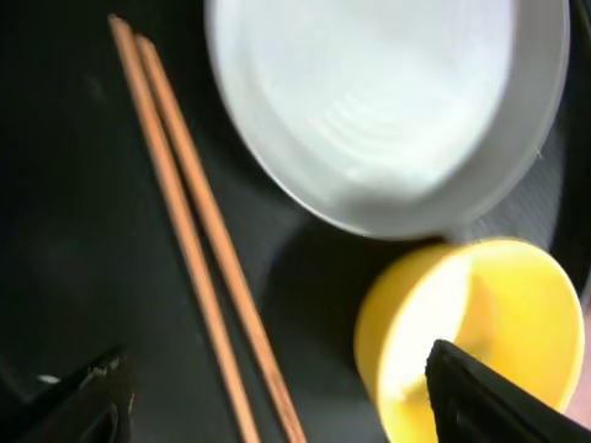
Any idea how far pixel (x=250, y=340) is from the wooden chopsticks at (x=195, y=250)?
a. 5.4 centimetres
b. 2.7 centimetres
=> a. 5.4 centimetres
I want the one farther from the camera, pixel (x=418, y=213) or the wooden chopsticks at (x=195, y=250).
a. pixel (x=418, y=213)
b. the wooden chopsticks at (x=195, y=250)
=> a. pixel (x=418, y=213)
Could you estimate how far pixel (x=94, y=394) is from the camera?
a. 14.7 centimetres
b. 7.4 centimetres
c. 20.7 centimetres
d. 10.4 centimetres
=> b. 7.4 centimetres
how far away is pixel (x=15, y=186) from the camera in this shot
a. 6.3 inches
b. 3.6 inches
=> a. 6.3 inches
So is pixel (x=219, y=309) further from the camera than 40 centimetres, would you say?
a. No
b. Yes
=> a. No
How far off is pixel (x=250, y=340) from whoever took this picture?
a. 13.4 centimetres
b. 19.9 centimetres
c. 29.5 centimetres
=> b. 19.9 centimetres
